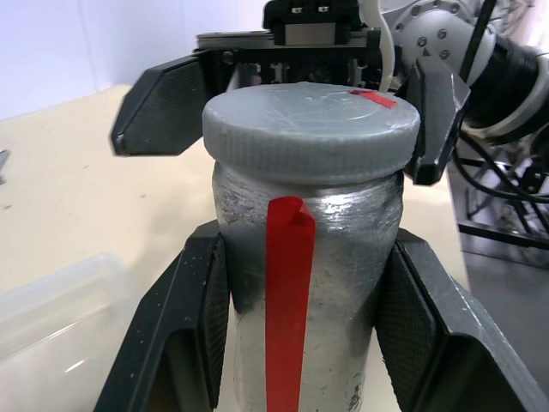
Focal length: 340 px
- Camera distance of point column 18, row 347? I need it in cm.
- It's about 23.1cm away.
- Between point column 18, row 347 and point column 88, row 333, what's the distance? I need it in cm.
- ~4.5cm
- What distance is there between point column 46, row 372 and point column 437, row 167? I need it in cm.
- I get 26.2cm.
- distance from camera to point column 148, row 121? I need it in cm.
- Estimated at 9.0cm.
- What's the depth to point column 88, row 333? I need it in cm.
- It's 24.1cm away.
